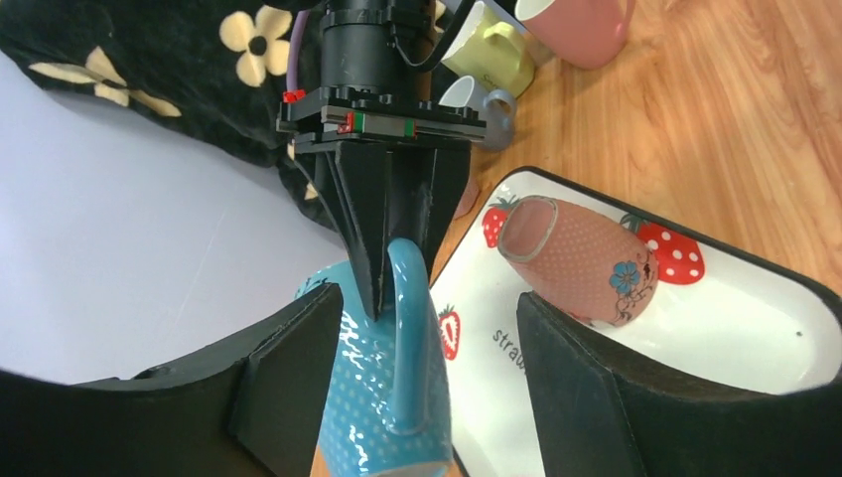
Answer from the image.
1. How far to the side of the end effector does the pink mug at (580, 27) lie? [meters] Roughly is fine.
Something like 0.15 m to the right.
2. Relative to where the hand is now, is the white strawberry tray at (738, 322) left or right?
My answer: right.
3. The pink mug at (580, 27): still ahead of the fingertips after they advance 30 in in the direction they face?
no
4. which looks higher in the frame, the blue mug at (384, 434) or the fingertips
In the frame, the fingertips appear higher than the blue mug at (384, 434).
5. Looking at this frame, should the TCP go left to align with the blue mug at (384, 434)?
yes
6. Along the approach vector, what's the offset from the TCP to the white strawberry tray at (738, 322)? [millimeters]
About 53 mm along the axis.
